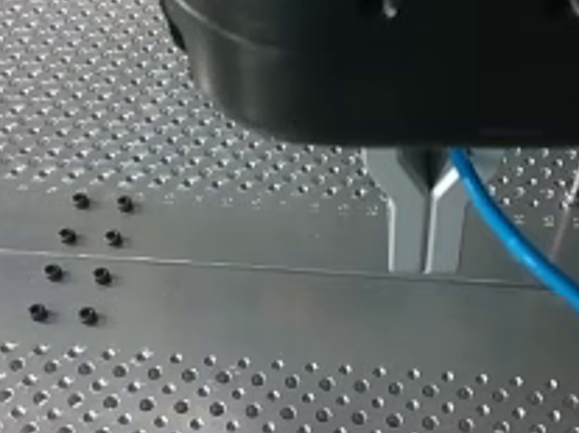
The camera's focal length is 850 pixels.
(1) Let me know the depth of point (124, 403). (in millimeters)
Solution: 491 mm
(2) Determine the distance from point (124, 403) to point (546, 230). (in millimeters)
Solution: 289 mm
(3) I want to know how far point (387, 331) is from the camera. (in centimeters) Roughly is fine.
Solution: 51 cm
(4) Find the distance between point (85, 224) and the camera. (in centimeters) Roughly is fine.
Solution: 58 cm
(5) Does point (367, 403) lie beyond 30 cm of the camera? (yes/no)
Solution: Yes
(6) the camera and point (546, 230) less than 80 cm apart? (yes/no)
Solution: Yes
